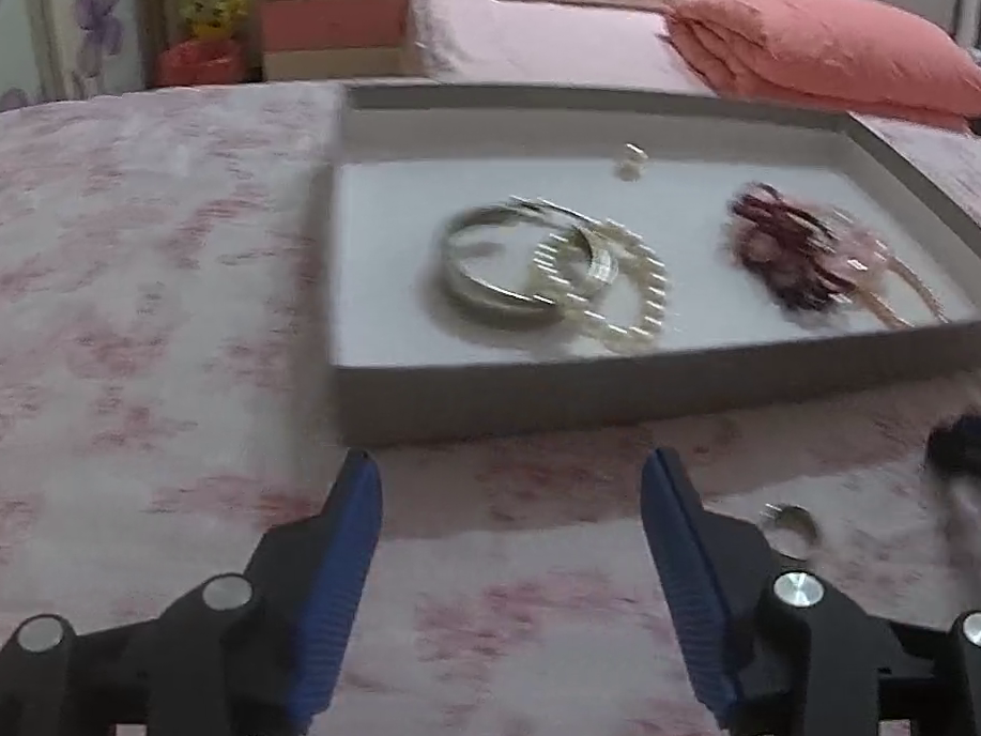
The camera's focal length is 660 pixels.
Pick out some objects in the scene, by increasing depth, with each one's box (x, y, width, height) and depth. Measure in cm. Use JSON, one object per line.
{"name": "silver ring", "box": [763, 504, 60, 42], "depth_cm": 18.6}
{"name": "silver ring", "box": [438, 199, 180, 124], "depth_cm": 24.4}
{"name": "white pearl bracelet", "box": [533, 220, 135, 131], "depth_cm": 27.2}
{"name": "dark red hair tie", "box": [731, 184, 123, 126], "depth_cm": 28.6}

